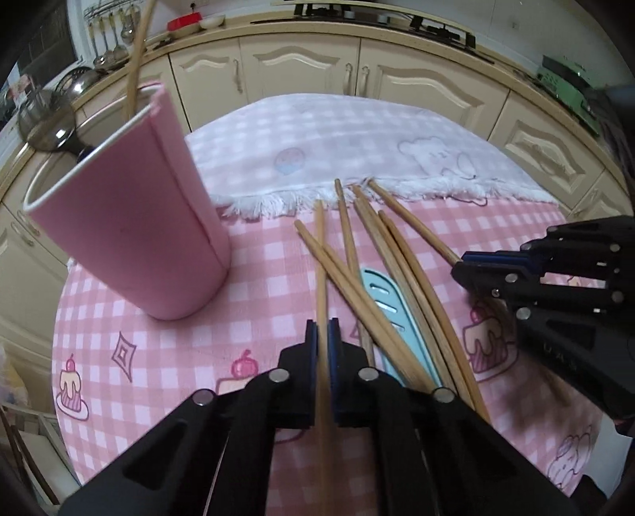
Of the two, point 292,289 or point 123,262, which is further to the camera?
point 292,289

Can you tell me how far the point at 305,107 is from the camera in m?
0.241

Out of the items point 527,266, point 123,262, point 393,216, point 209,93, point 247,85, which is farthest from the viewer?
point 209,93

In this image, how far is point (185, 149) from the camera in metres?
0.084

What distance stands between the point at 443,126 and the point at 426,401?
301 mm

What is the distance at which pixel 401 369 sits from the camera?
0.111 metres

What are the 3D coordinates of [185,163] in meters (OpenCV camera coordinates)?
(-0.056, -0.042, 0.084)

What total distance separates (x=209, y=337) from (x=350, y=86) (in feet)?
2.351

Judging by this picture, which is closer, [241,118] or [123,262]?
[123,262]

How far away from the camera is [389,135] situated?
0.215 metres

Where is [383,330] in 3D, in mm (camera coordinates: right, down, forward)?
(33, 33, 121)

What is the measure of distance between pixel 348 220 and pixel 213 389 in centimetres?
13.3

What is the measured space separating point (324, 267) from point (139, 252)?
10.0 centimetres

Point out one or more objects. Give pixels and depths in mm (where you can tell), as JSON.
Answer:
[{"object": "pink cup", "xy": [130, 241], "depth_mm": 71}, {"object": "dark spork", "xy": [47, 127]}, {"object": "light blue utensil", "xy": [389, 313], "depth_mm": 129}]

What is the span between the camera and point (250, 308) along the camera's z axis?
0.438 feet

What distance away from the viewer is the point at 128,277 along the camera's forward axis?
0.270ft

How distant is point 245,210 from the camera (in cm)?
15.9

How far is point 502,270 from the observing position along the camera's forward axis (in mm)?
107
